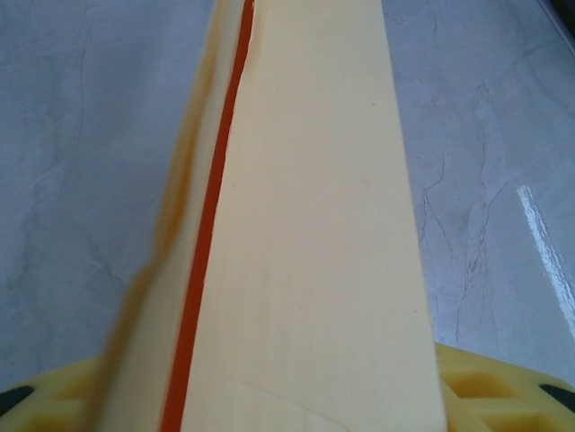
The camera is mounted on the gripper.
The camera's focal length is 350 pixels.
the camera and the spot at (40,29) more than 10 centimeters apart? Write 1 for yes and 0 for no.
1
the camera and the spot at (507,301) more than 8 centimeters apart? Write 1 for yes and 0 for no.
1
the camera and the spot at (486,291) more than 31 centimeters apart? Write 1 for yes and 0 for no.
0
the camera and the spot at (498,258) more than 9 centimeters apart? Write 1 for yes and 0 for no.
1
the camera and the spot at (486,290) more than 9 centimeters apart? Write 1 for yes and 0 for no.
1
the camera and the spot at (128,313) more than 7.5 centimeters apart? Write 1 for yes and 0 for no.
1
